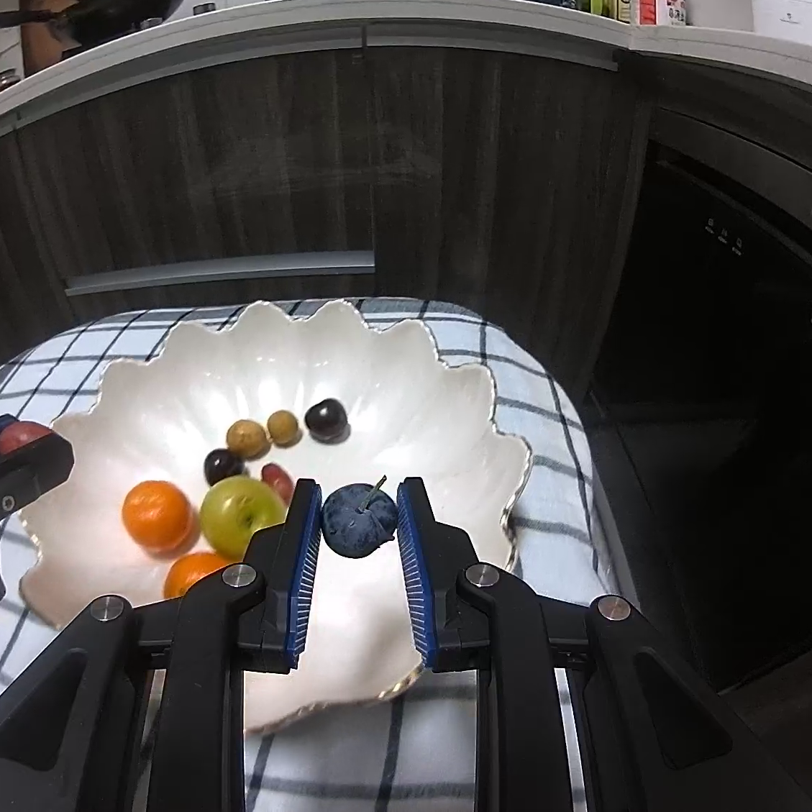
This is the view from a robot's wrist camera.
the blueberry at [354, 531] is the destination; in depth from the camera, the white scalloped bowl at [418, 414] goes closer
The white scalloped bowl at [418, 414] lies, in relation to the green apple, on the right side of it in the image.
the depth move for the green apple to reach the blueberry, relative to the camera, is closer
